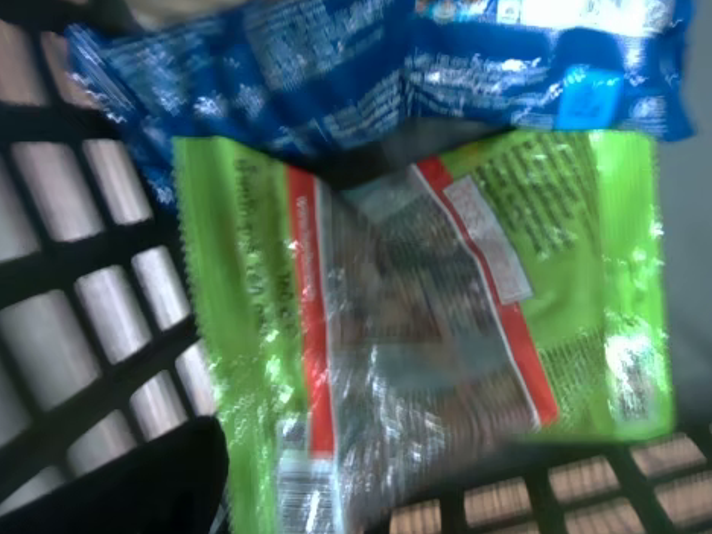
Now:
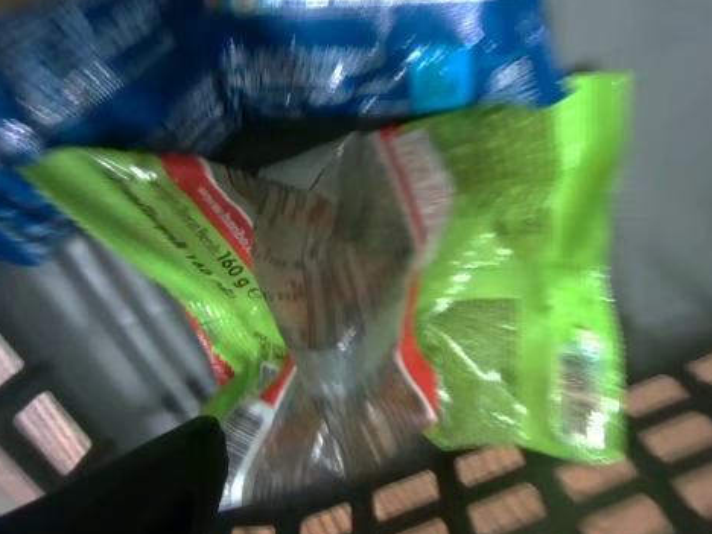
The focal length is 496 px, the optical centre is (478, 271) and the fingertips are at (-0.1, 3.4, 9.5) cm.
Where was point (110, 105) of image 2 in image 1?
[323, 80]
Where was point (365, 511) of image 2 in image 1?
[456, 514]
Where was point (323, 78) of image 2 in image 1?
[489, 85]
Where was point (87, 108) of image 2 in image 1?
[306, 79]
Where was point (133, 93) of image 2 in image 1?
[343, 73]
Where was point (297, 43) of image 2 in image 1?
[477, 51]
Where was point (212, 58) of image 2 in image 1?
[402, 56]
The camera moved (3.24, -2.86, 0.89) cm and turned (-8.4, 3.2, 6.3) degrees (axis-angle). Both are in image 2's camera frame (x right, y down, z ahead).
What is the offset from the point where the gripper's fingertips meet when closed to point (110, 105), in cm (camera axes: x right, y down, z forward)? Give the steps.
Same point in image 1: (323, 80)
Lens distortion: small
Without the rotation = (323, 80) rotated by (8.4, -3.2, -6.3) degrees = (254, 8)
Disparity in x = 254 − 110 = 144 px
Pixels from centre = 254 − 478 = -224 px
Depth = (focal length × move right − pixels from centre × move ahead) ÷ disparity = (496 × 3.24 − (-224) × 0.89) ÷ 144 = (1607.04 − (-199.36)) ÷ 144 = 1806.4 ÷ 144 = 12.5 cm
Right of the camera ≈ -9.4 cm
Down from the camera ≈ -4.3 cm
From the fingertips = (right, down, depth) − fingertips = (-9.4, -4.3, 12.5) − (-0.1, 3.4, 9.5) = (-9.3, -7.7, 3.0) cm
Between the fingers? no
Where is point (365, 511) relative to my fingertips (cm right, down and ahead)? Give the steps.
Same point in image 1: (456, 514)
Lens distortion: small
Without the rotation = (456, 514) rotated by (8.4, -3.2, -6.3) degrees = (452, 432)
Disparity in x = 452 − 365 = 87 px
Pixels from centre = 452 − 478 = -26 px
Depth = (focal length × move right − pixels from centre × move ahead) ÷ disparity = (496 × 3.24 − (-26) × 0.89) ÷ 87 = (1607.04 − (-23.14)) ÷ 87 = 1630.18 ÷ 87 = 18.7 cm
Right of the camera ≈ -4.3 cm
Down from the camera ≈ 9.2 cm
From the fingertips = (right, down, depth) − fingertips = (-4.3, 9.2, 18.7) − (-0.1, 3.4, 9.5) = (-4.2, 5.8, 9.2) cm
Between the fingers? no
